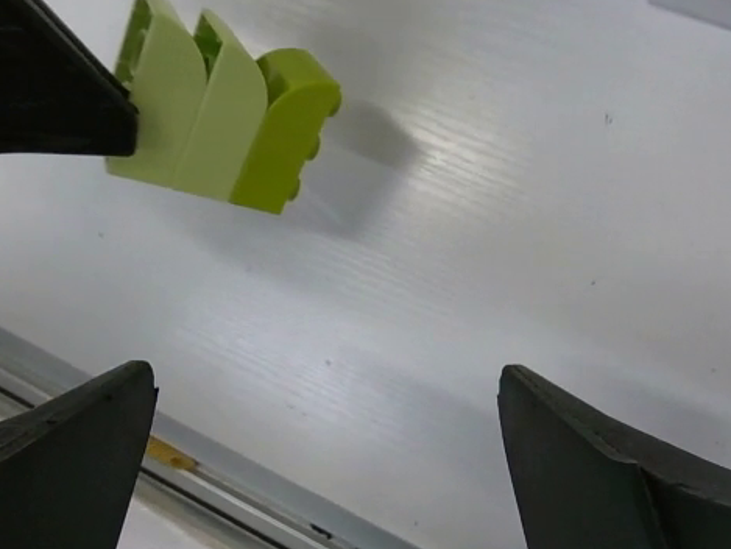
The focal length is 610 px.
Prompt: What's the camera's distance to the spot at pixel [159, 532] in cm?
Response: approximately 29.3 cm

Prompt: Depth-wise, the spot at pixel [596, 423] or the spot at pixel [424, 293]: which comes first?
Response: the spot at pixel [596, 423]

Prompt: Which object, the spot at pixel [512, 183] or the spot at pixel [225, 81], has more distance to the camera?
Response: the spot at pixel [512, 183]

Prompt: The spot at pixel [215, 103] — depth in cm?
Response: approximately 17.5 cm

